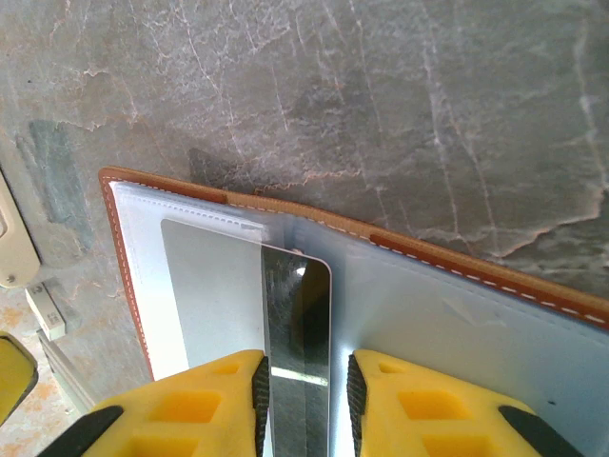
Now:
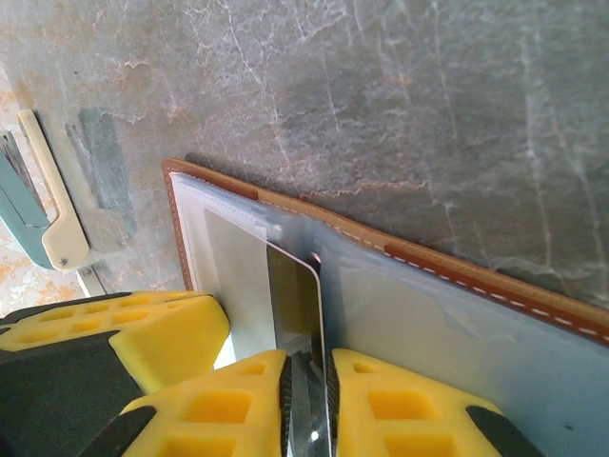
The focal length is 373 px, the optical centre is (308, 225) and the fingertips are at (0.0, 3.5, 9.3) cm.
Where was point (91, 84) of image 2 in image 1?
[47, 92]
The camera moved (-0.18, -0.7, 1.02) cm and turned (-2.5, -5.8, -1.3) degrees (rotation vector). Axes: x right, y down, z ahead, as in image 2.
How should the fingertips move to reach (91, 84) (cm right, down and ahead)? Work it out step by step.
In image 1: (47, 92)
Lens distortion: small
With the camera's turn undone = (47, 92) rotated by (2.5, 5.8, 1.3) degrees = (99, 77)
Disparity in x = 99 - 91 = 8 px, too small to triangulate
Depth by eye ~ 19.0 cm
Right of the camera ~ -11.2 cm
Down from the camera ~ -7.3 cm
From the fingertips = (right, down, depth) - fingertips = (-11.2, -7.3, 19.0) - (0.0, 3.5, 9.3) = (-11.2, -10.8, 9.7) cm
Between the fingers? no
